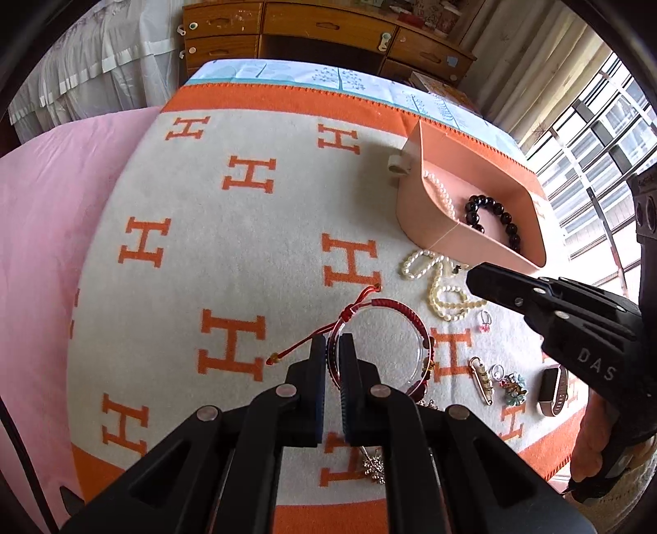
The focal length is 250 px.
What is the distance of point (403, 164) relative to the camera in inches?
8.22

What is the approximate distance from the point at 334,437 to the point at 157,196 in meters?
0.244

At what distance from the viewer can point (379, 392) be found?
0.076 m

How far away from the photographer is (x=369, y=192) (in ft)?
0.738

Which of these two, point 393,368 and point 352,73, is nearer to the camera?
point 393,368

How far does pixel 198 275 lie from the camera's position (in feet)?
0.550

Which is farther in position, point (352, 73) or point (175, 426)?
point (352, 73)

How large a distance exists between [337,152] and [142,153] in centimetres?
21.6

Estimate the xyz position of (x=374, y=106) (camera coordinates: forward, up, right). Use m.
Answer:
(0.288, 0.240, 0.067)

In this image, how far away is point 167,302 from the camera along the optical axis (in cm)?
15.6

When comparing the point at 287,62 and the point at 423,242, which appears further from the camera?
the point at 287,62

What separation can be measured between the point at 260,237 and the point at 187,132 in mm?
167

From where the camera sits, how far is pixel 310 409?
72 millimetres

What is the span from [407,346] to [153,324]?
7.45 inches

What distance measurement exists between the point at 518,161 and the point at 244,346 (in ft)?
1.831

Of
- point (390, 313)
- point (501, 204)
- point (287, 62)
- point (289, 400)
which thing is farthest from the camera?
point (287, 62)

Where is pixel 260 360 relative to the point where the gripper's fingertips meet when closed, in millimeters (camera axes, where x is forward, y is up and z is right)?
(27, -19, -44)

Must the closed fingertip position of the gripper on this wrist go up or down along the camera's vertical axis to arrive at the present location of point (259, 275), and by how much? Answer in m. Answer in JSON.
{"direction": "up", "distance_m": 0.037}

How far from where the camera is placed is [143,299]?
0.498ft

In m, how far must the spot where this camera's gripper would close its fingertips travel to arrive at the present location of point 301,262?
0.076

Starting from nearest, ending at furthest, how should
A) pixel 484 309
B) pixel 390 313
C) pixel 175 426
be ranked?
pixel 175 426, pixel 390 313, pixel 484 309

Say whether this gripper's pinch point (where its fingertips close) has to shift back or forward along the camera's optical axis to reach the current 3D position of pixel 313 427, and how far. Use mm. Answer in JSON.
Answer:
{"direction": "back", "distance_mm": 66}

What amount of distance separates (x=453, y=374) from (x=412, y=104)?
390mm

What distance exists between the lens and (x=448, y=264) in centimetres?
21.6

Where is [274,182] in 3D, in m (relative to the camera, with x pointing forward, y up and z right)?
(0.208, 0.084, -0.046)

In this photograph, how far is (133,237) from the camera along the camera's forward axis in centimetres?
16.5

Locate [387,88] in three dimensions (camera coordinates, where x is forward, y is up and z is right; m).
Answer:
(0.328, 0.319, 0.103)
